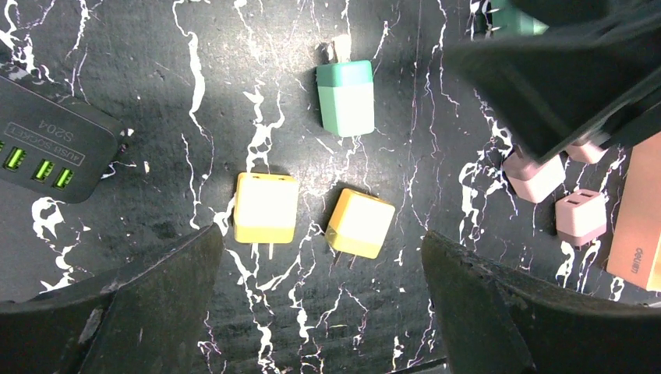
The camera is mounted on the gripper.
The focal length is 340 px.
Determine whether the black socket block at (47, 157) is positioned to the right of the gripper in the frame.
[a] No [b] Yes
a

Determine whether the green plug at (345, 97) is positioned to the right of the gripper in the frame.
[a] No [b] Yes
b

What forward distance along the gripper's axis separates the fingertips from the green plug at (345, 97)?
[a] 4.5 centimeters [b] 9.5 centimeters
b

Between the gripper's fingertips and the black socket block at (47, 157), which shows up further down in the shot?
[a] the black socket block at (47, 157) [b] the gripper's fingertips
b

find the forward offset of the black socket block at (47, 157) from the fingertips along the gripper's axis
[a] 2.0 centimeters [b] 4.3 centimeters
b

